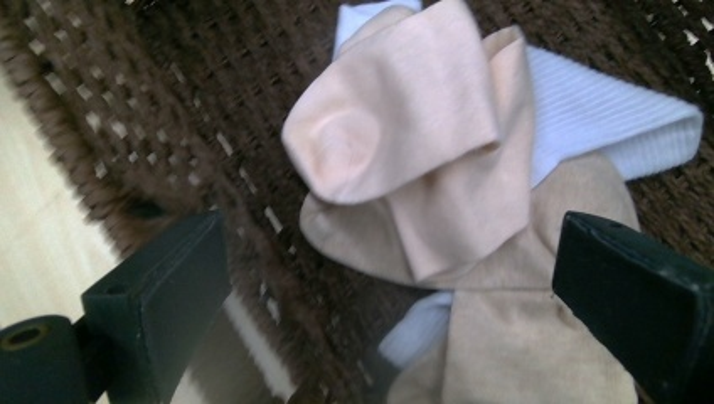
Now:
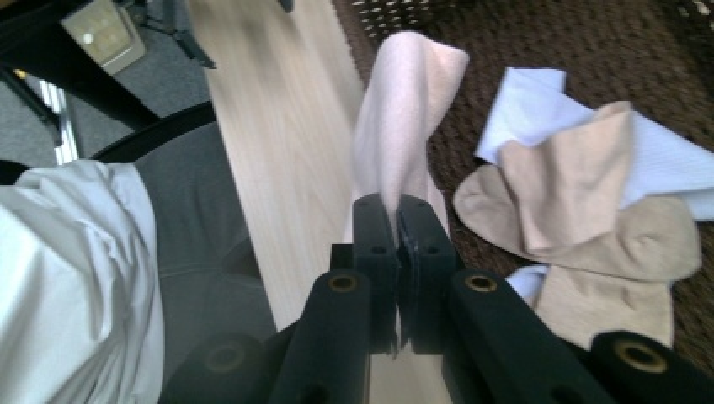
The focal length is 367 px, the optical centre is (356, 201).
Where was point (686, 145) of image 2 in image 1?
[596, 79]
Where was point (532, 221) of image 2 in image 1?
[415, 233]
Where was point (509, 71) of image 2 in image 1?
[344, 11]
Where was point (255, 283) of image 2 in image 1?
hidden
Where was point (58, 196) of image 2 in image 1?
out of view
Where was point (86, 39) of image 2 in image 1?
out of view
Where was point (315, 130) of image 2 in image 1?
hidden
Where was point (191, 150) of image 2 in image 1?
out of view
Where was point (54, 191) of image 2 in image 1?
out of view
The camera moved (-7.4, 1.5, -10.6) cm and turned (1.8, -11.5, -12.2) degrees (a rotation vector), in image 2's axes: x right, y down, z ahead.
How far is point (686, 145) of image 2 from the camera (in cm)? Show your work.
Match in image 1: (596, 79)
Lens distortion: small
Corrected for the turn = (596, 79) rotated by (-1.8, 11.5, 12.2) degrees = (740, 142)
Disparity in x = 740 − 686 = 54 px
Pixels from centre = 740 − 356 = 384 px
Depth = (focal length × move right − pixels from centre × move ahead) / disparity = (367 × (-7.4) − 384 × (-10.6)) / 54 = (-2715.8 − (-4070.4)) / 54 = 1354.6 / 54 = 25.1 cm
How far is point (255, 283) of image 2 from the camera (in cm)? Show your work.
Match in image 1: hidden, so can't triangulate
Depth by eye ≈ 45.7 cm
